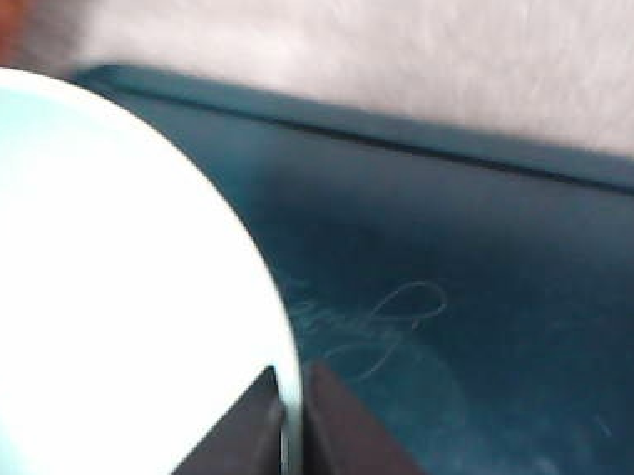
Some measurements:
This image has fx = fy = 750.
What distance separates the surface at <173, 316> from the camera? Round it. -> Around 16 cm
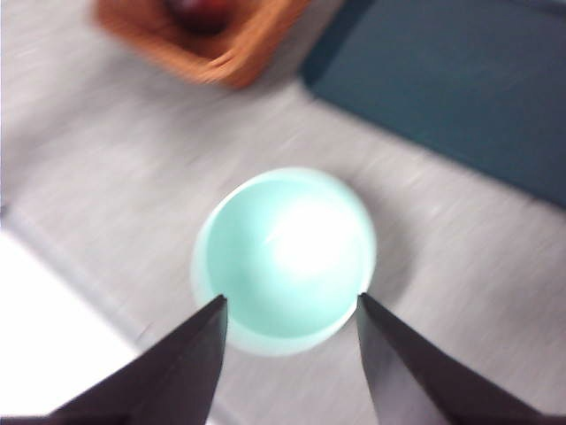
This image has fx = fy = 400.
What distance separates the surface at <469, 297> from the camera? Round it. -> Around 27 cm
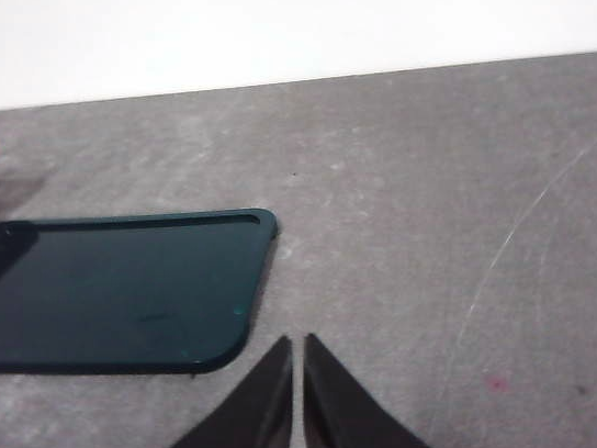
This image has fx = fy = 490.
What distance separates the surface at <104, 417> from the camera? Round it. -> Around 26 cm
